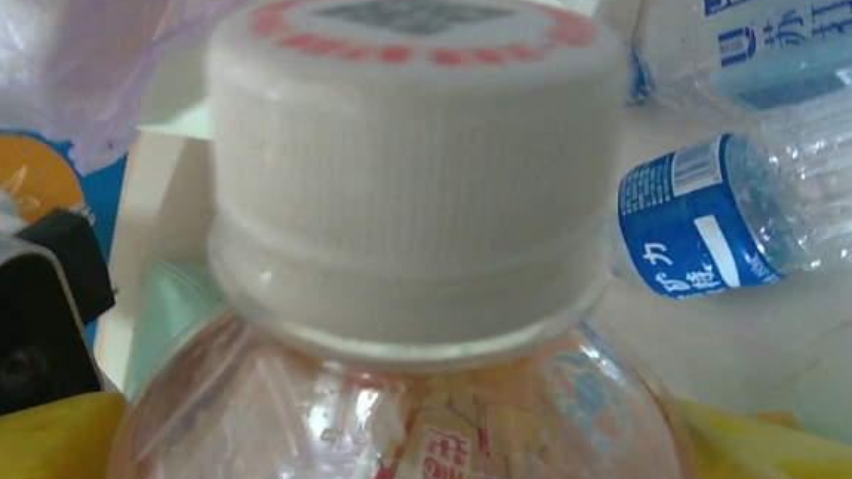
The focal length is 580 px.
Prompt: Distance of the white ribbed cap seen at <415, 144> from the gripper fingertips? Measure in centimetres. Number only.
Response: 5.2

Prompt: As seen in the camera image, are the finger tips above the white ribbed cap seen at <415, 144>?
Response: no

